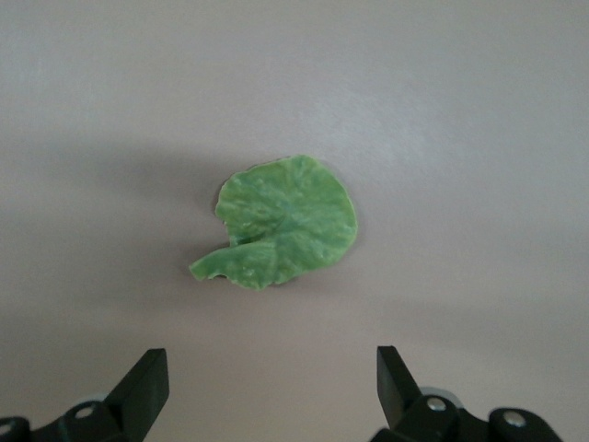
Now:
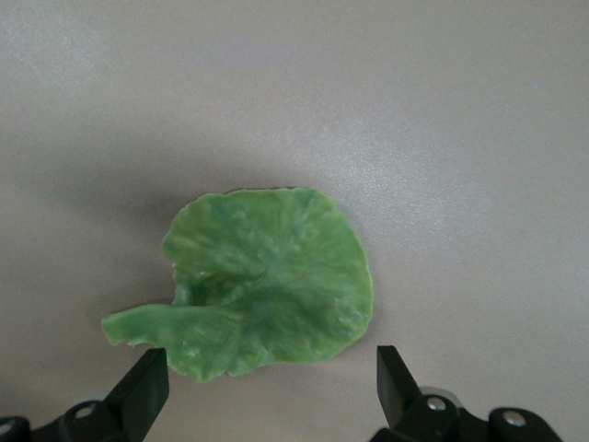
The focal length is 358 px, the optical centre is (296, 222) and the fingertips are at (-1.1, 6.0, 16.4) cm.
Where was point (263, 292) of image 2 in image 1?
[285, 228]
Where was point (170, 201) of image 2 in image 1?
[213, 182]
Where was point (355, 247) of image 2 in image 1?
[337, 186]
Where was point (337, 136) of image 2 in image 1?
[311, 117]
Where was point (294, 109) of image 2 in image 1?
[279, 104]
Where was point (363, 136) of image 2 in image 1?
[328, 113]
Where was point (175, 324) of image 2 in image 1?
[235, 257]
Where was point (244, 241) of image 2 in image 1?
[266, 198]
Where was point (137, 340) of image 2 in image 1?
[214, 274]
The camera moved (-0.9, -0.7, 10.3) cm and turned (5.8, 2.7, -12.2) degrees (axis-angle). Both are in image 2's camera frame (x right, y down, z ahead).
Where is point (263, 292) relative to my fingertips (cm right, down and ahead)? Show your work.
Same point in image 1: (285, 228)
Lens distortion: small
Without the rotation = (285, 228) rotated by (-5.8, -2.7, 12.2) degrees = (263, 260)
Shift in y = 260 − 292 = -32 px
Pixels from centre = 260 − 222 = 38 px
Depth = (focal length × move down − pixels from centre × move ahead) ÷ shift = (358 × (-0.7) − 38 × 10.3) ÷ (-32) = (-250.6 − 391.4) ÷ (-32) = -642 ÷ (-32) = 20.1 cm
Right of the camera = (x − centre x) × depth ÷ focal length = (263 − 296) × 20.1 ÷ 358 = -1.9 cm
Down from the camera = (y − centre y) × depth ÷ focal length = (292 − 222) × 20.1 ÷ 358 = 3.9 cm
Offset = (right, down, depth) − fingertips = (-1.9, 3.9, 20.1) − (-1.1, 6.0, 16.4) = (-0.8, -2.1, 3.7) cm
Would the fingertips close on that exact spot? no
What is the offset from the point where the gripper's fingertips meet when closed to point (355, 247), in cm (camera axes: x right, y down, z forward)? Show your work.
Same point in image 1: (337, 186)
Lens distortion: small
Without the rotation = (337, 186) rotated by (-5.8, -2.7, 12.2) degrees = (323, 230)
Shift in x = 323 − 355 = -32 px
Pixels from centre = 323 − 296 = 27 px
Depth = (focal length × move right − pixels from centre × move ahead) ÷ shift = (358 × (-0.9) − 27 × 10.3) ÷ (-32) = (-322.2 − 278.1) ÷ (-32) = -600.3 ÷ (-32) = 18.8 cm
Right of the camera = (x − centre x) × depth ÷ focal length = (355 − 296) × 18.8 ÷ 358 = 3.1 cm
Down from the camera = (y − centre y) × depth ÷ focal length = (247 − 222) × 18.8 ÷ 358 = 1.3 cm
Offset = (right, down, depth) − fingertips = (3.1, 1.3, 18.8) − (-1.1, 6.0, 16.4) = (4.2, -4.7, 2.4) cm
Would the fingertips close on that exact spot? no
